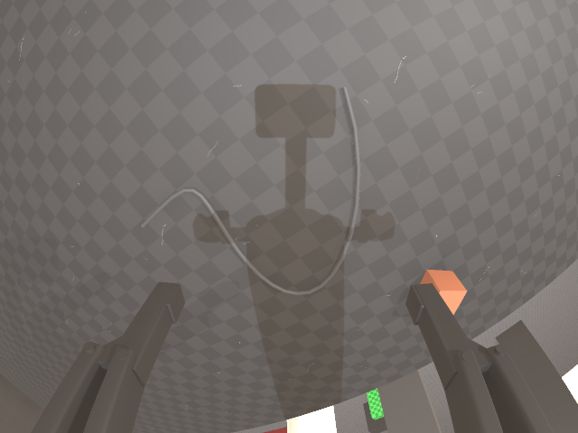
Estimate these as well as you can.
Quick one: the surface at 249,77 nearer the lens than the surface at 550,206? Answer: yes
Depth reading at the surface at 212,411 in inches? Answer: 15 inches or so.
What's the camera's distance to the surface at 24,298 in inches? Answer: Depth: 11 inches.
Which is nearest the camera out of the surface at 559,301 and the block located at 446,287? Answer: The block located at 446,287 is in front.
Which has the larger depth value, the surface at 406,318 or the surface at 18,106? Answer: It's the surface at 406,318.
